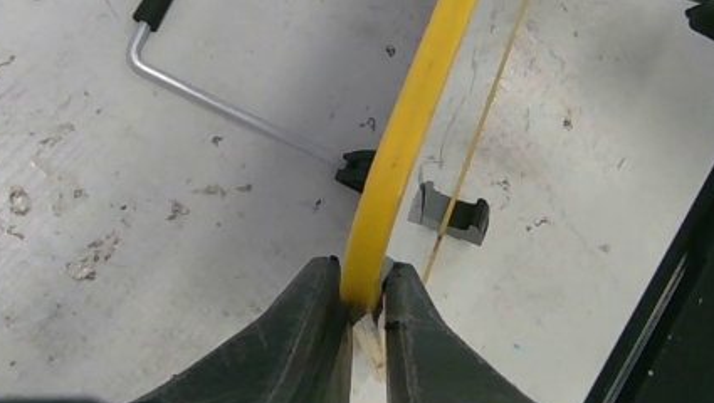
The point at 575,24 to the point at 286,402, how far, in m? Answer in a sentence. The actual distance between the point at 575,24 and the point at 286,402 is close to 0.355 m.
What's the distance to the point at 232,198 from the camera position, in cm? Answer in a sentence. The depth of the point at 232,198 is 29.6 cm.
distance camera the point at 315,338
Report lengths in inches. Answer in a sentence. The estimated depth of the point at 315,338 from the camera is 4.1 in.
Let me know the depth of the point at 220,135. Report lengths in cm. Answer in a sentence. The camera sees the point at 220,135 at a depth of 29.6 cm.
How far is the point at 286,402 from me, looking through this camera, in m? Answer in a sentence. The distance from the camera to the point at 286,402 is 0.081 m.
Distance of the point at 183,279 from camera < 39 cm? Yes.
